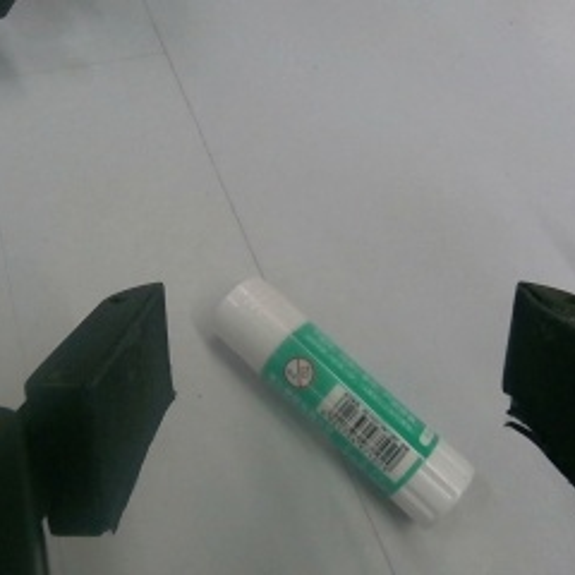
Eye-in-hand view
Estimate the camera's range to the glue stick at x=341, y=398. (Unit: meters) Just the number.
0.162

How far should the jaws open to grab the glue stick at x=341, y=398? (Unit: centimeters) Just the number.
2.3

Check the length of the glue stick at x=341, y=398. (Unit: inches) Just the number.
3.7

